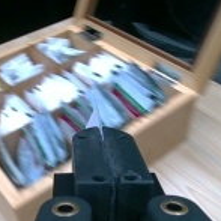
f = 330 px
Given 16 cm, is point x=151, y=130 nearer the camera than that?
No.
Along the viewing direction, how far away is point x=38, y=21 (cm)?
135.2 cm.
How far off is point x=26, y=80 from whoever took this picture (cm)?
38.6 cm.
Using depth, how far is point x=38, y=21 from point x=148, y=149 (cm)?
112.8 cm.
Checking: how far is point x=104, y=193 from point x=26, y=80 (cm)?
32.7 cm.
Estimate the camera's range to point x=148, y=149. In cm, please.
35.7 cm.
Guess how far point x=51, y=86 is from the lens. In cm, please.
38.3 cm.
